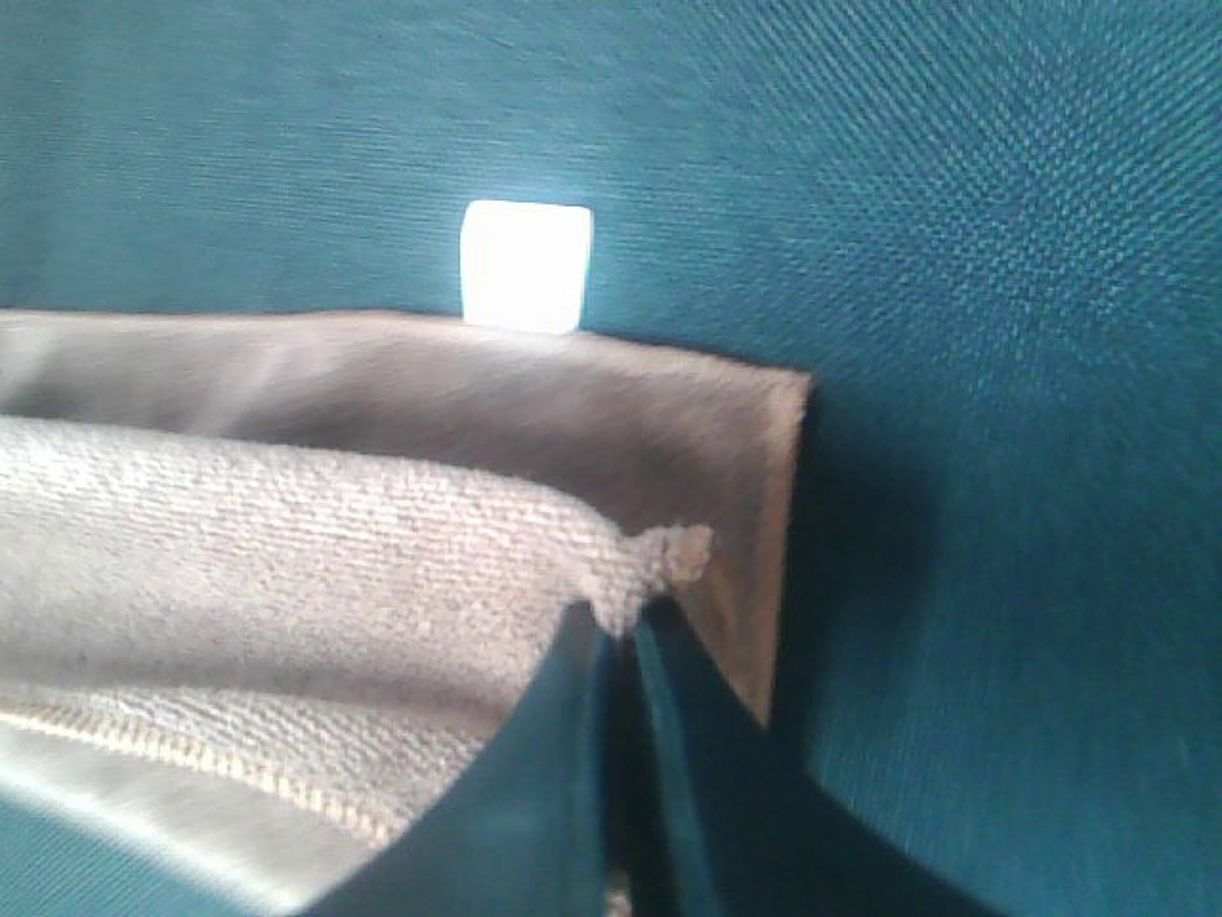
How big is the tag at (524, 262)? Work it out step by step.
Real size ≈ 2.6 cm
Opposite edges: (521, 332), (528, 204)
Size in pixels = √((528 − 521)² + (332 − 204)²) = 128 px
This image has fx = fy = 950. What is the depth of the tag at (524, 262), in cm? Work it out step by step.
Depth = focal length × real size ÷ size in pixels = 950 × 2.6 ÷ 128 = 19.3 cm
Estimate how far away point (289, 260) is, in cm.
22.3
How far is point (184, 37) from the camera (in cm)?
23.7
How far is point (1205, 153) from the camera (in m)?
0.143
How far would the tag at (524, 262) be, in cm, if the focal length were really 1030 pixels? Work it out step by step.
Depth = focal length × real size ÷ size in pixels = 1030 × 2.6 ÷ 128 = 20.9 cm
